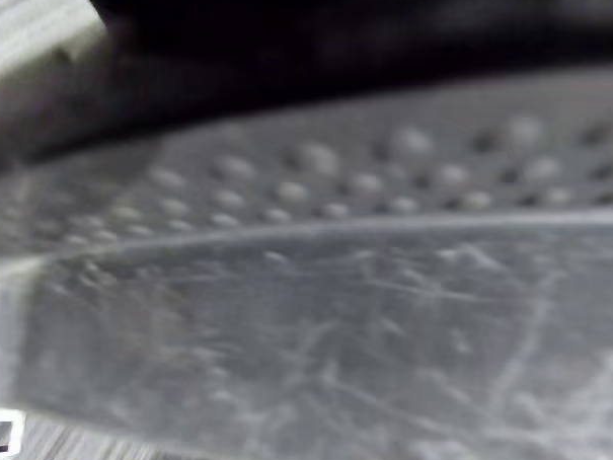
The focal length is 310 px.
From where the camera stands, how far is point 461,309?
123 millimetres

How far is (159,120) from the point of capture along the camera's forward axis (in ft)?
0.27

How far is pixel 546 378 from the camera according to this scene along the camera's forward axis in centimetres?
12.1

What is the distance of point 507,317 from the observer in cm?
12.5

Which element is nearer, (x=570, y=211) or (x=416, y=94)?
(x=416, y=94)

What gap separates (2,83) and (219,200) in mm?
82

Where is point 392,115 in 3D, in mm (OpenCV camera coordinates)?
(21, -28, 74)

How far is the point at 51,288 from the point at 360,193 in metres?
0.14

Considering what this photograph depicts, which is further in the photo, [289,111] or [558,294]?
[558,294]

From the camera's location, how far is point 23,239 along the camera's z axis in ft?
0.34

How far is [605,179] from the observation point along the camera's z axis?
0.297ft

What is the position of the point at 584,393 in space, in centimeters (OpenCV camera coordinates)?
(11.6, 6.8, 11.9)

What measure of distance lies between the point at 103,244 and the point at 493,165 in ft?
0.44

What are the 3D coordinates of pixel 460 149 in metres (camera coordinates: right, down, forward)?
(0.044, -0.023, 0.087)

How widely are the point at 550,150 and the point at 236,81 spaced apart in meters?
0.08

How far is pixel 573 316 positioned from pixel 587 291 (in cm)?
1.2

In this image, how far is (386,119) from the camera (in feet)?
0.25

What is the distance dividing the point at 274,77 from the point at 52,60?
3.33 inches

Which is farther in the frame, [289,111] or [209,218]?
[209,218]

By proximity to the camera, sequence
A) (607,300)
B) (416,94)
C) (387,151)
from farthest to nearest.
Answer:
1. (607,300)
2. (387,151)
3. (416,94)

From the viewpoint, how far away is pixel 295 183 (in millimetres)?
100

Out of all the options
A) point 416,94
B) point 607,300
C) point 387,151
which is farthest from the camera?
point 607,300

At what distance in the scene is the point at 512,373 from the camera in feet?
0.40
